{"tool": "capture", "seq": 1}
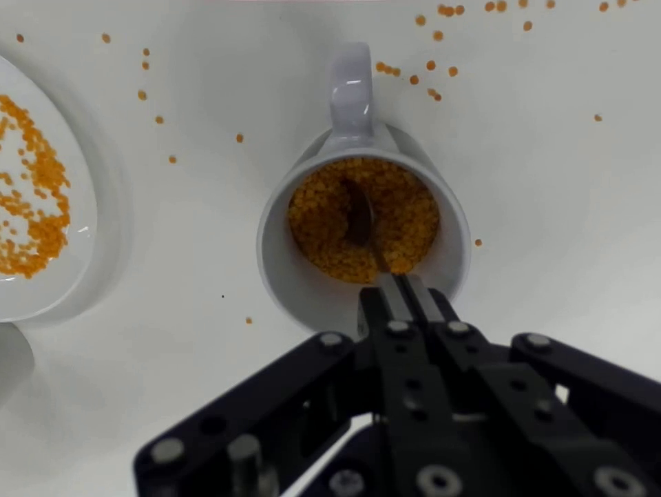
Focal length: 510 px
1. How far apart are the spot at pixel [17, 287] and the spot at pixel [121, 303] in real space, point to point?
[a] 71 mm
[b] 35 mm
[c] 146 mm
[a]
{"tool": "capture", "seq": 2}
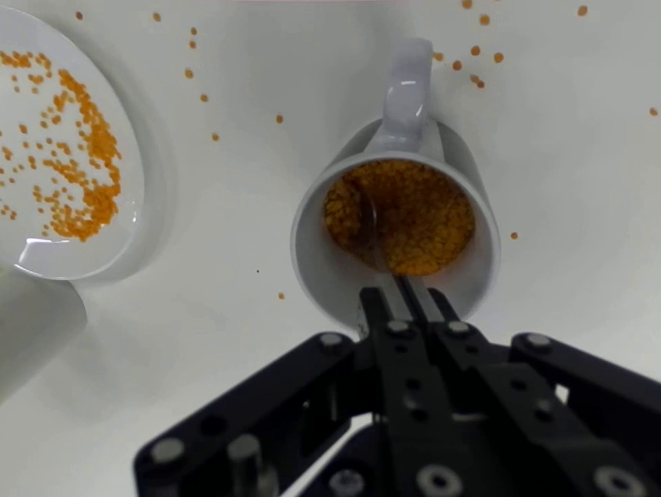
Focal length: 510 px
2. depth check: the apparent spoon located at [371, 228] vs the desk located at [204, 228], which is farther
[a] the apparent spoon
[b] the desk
[b]
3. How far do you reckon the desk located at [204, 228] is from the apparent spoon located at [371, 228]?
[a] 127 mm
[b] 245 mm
[a]
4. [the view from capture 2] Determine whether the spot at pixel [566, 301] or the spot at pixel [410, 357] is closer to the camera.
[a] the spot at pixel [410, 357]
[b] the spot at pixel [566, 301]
[a]
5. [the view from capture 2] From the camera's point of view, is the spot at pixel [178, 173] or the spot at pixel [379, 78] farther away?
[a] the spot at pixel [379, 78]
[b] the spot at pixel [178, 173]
[b]
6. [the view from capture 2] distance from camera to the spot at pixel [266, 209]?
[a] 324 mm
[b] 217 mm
[a]
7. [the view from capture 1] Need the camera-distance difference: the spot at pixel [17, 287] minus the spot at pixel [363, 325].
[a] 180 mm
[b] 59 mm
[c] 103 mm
[a]
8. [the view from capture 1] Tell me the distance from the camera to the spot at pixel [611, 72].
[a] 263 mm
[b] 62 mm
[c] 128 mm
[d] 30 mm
[a]
